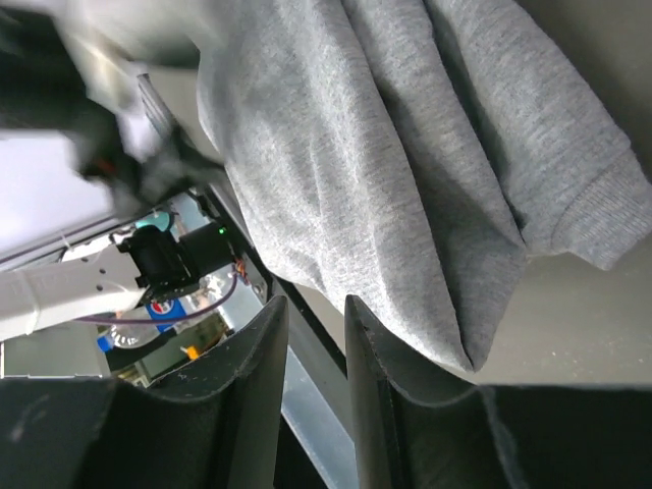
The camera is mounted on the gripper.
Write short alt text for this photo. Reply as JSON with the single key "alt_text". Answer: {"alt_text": "View from a robot's wrist camera of dark gripper fingers above a rumpled piece of clothing on a flat surface, with other equipment at the left."}
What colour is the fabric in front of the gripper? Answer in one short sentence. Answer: The fabric is light heathered grey.
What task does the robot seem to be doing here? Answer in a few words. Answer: Handling or folding a garment
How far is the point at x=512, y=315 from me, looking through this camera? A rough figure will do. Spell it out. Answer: eighteen centimetres
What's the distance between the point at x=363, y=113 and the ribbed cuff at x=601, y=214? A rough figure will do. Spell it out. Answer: eight centimetres
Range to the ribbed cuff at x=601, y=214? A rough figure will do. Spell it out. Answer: eleven centimetres
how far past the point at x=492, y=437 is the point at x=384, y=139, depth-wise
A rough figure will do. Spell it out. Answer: twelve centimetres
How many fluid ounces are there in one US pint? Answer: 16 fluid ounces
